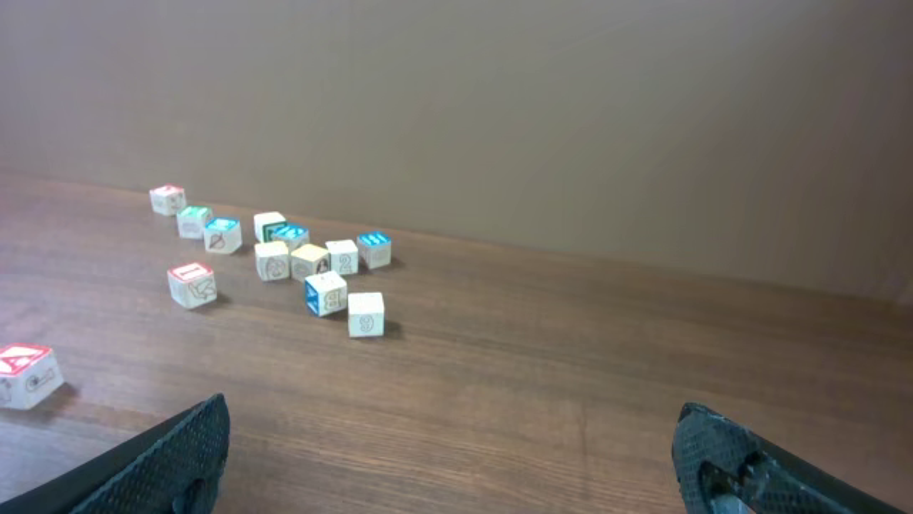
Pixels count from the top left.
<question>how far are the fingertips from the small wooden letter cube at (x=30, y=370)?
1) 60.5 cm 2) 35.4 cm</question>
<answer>2</answer>
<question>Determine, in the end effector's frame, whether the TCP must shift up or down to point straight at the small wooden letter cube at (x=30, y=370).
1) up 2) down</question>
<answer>2</answer>
